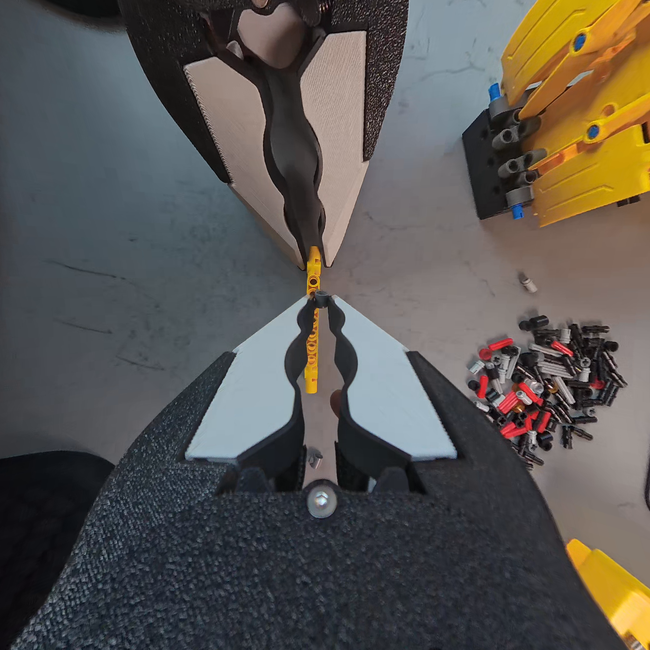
Which of the two, the point at 248,155 or the point at 642,484, is further from the camera?

The point at 642,484

Between the point at 642,484 and the point at 10,111, what's the distance (cm)?

50.5 centimeters

Camera-to-point at 549,621 range (cm)?

3.9 centimeters

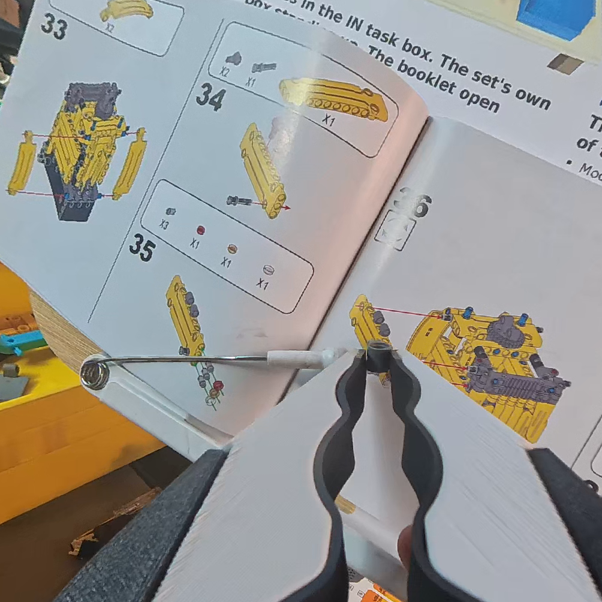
Which of the two, the point at 249,92 or the point at 154,37, is further from the camera?

The point at 154,37

Between the point at 171,388 and the point at 154,37, what's the distance (cm)?

13.0 centimeters

Camera-to-point at 491,360 range (cm)?

14.6 centimeters

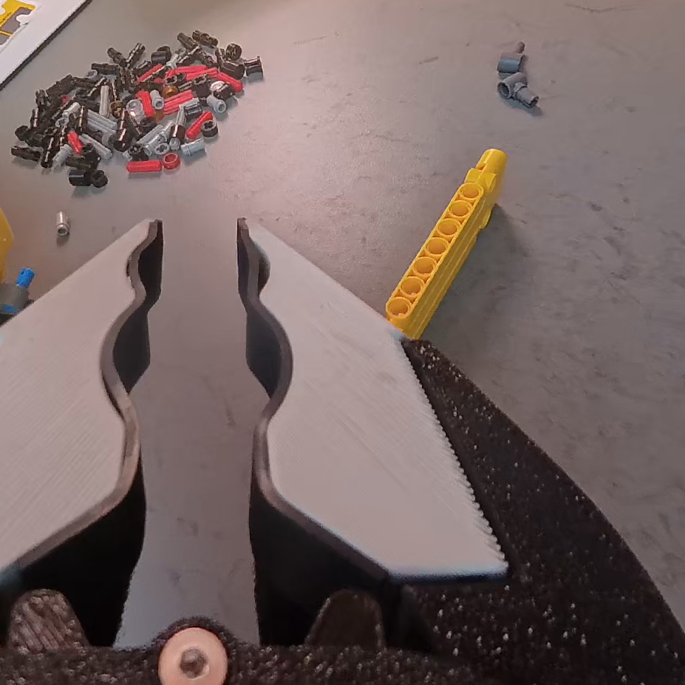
Which of the two, the point at 480,630 or the point at 599,437, is further from the camera?

The point at 599,437

Between the point at 480,630 and the point at 15,341, what's the distance (cm)?

7.3 centimeters

Camera-to-point at 15,341 range (cm)?

8.6 centimeters

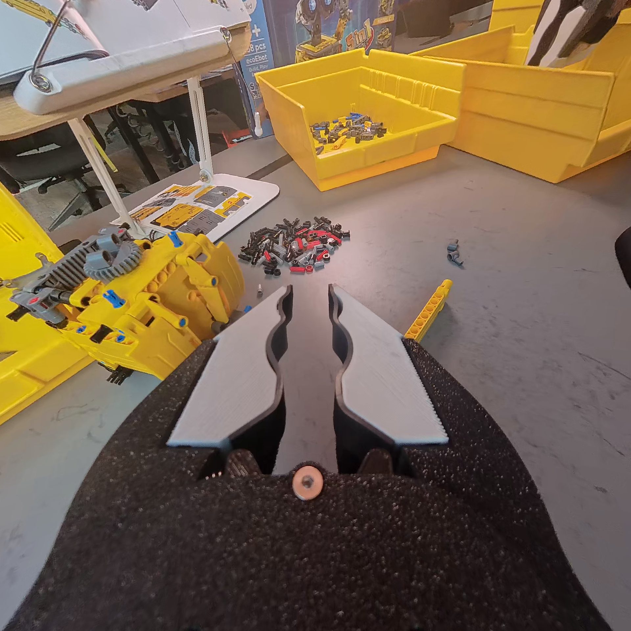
Which of the two, the point at 224,103 or the point at 142,412, is further from the camera?

The point at 224,103

Between the point at 518,231 and the point at 355,212, what's the distance (cm)?

17.6 centimeters

Camera-to-point at 355,212 range (cm)?

33.5 centimeters

